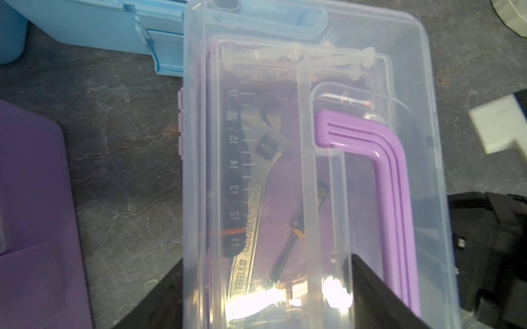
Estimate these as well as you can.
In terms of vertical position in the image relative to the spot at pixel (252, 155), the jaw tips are further down.
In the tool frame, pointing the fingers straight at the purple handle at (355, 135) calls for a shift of 4.3 cm right and 5.9 cm up.
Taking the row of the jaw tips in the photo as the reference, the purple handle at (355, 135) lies above it.
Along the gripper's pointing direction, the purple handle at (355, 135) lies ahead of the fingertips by 2.2 cm.
